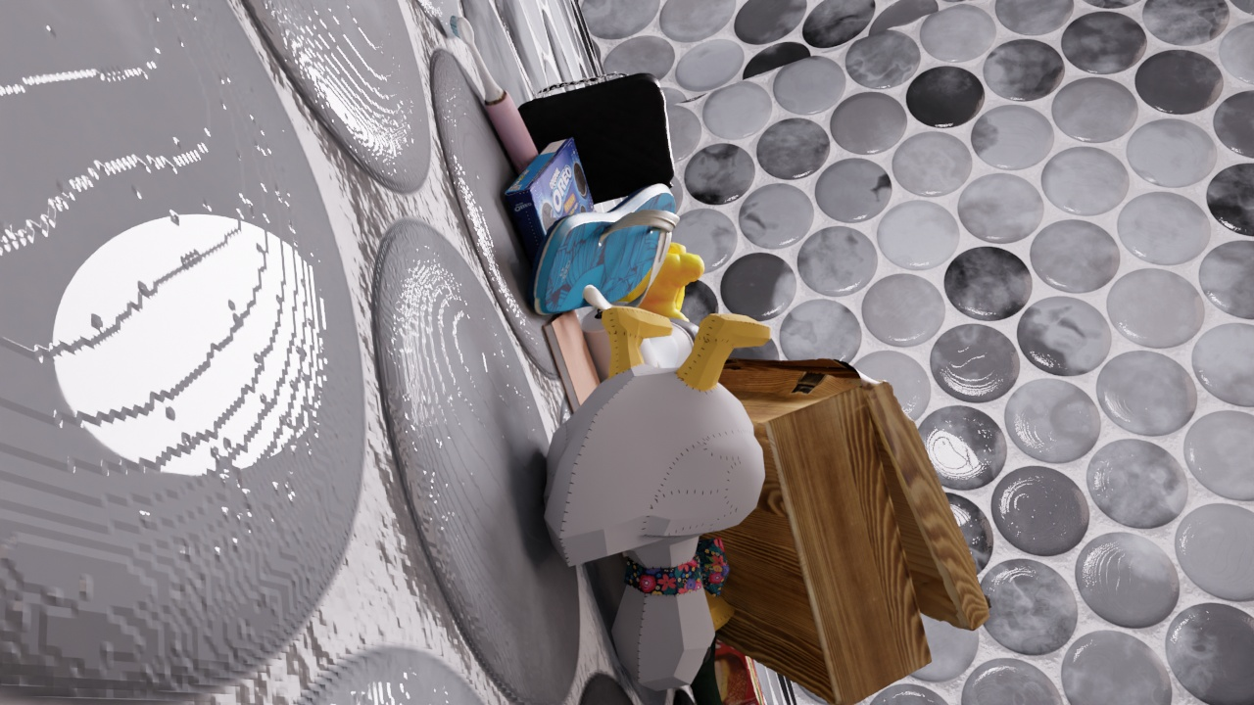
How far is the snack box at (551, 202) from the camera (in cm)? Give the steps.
Edge pixels: (571, 138), (531, 262)
Physical span across the view ≈ 11.8 cm
Span in pixels = √((571 - 531)² + (262 - 138)²) = 130 px
Focal length ≈ 900 px
Distance from the camera = focal length · physical span / span in pixels = 900 · 11.8 / 130 = 81.7 cm
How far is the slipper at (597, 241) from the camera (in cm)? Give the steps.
Edge pixels: (534, 274), (678, 221)
Physical span across the view ≈ 13.9 cm
Span in pixels = √((678 - 534)² + (274 - 221)²) = 153 px
Distance from the camera = focal length · physical span / span in pixels = 900 · 13.9 / 153 = 81.8 cm
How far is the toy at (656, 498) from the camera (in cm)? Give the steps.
Edge pixels: (748, 317), (632, 677)
Physical span across the view ≈ 25.6 cm
Span in pixels = √((748 - 632)² + (677 - 317)²) = 378 px
Distance from the camera = focal length · physical span / span in pixels = 900 · 25.6 / 378 = 61.0 cm
